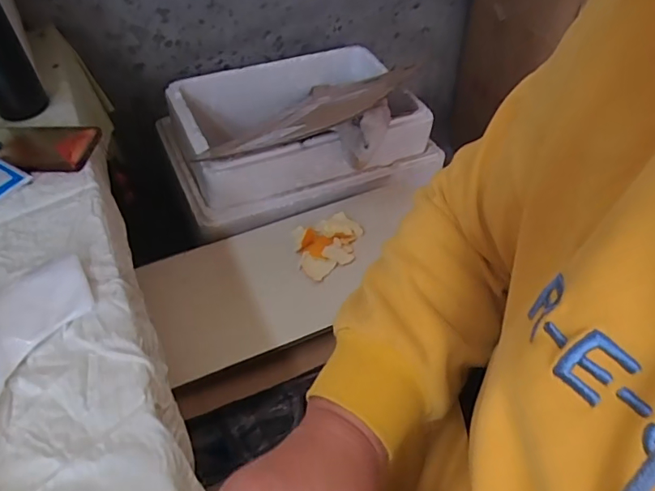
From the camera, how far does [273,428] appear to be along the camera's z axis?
67.1 centimetres

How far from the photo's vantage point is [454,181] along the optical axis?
348 mm

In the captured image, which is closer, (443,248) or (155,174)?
(443,248)

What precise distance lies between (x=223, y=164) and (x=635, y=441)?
67.7cm

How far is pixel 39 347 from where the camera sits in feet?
1.34

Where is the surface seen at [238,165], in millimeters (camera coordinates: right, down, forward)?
(-139, -125, 772)

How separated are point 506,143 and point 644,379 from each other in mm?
159

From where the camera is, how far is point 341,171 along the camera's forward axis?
0.88 m

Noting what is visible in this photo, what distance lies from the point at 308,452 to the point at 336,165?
25.48 inches

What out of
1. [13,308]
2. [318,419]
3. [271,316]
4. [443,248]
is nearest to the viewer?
[318,419]

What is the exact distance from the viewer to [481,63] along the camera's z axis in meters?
1.09

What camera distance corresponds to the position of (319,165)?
2.781 feet

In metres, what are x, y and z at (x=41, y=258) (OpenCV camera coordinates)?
(-0.273, 0.012, 0.471)

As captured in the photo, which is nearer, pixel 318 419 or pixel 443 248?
pixel 318 419

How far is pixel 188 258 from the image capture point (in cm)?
76.0

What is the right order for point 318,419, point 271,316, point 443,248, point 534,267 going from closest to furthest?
point 534,267, point 318,419, point 443,248, point 271,316

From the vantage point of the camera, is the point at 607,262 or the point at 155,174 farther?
the point at 155,174

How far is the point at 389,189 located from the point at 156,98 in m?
0.48

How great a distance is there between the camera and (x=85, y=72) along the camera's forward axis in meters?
0.83

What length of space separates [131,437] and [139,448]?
1.1 cm

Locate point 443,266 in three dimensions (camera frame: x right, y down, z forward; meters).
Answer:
(0.079, 0.014, 0.334)

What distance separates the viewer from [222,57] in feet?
3.11

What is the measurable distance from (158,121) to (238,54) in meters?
0.20
